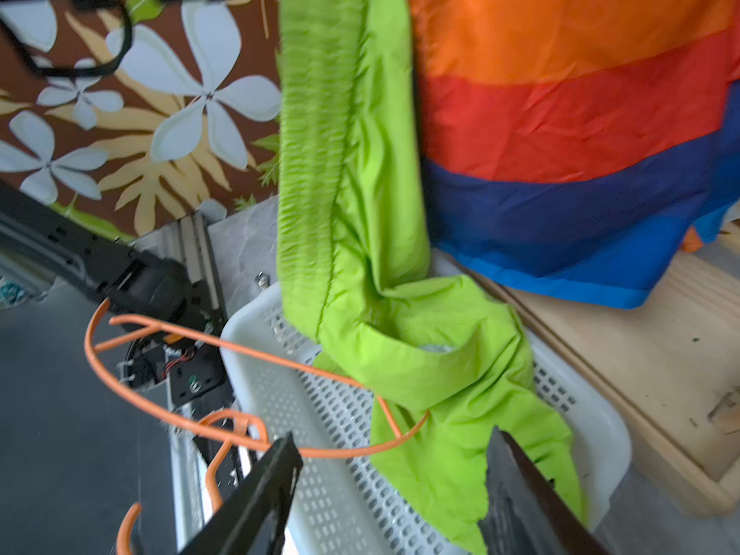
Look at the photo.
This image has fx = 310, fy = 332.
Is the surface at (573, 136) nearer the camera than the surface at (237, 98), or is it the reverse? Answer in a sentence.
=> That would be the surface at (573, 136).
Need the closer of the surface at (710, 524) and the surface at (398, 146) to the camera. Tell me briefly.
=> The surface at (398, 146).
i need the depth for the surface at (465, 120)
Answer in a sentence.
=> That's 0.218 metres.
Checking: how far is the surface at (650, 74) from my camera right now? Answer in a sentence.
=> That's 0.206 metres.
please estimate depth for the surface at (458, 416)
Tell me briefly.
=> Somewhere near 0.298 metres.
